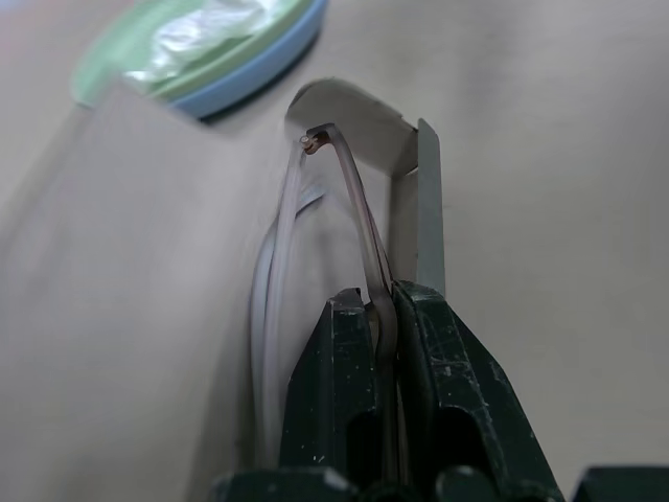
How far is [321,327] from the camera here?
0.078 m

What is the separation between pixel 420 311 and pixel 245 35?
0.201 m

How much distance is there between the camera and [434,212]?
0.418ft

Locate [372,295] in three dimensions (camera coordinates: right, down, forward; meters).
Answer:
(0.009, 0.009, 0.094)

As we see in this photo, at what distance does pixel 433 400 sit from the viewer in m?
0.063

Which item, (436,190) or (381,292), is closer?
(381,292)

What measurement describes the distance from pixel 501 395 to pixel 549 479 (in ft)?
0.040

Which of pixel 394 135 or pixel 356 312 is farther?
pixel 394 135

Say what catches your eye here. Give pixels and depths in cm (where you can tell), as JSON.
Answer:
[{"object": "thin dark wire glasses", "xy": [362, 219]}, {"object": "light blue plate", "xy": [262, 64], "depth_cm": 21.3}]

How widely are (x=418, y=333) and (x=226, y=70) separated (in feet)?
0.605

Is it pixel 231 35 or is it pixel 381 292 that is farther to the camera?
pixel 231 35

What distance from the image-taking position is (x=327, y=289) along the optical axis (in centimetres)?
12.4

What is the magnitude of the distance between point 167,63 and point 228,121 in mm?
54

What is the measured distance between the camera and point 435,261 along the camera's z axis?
0.115 m

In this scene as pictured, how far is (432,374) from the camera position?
6.5 centimetres

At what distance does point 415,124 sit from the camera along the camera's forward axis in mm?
180

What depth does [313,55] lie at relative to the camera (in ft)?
0.761

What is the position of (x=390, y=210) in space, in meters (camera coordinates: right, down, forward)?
(0.019, -0.015, 0.143)
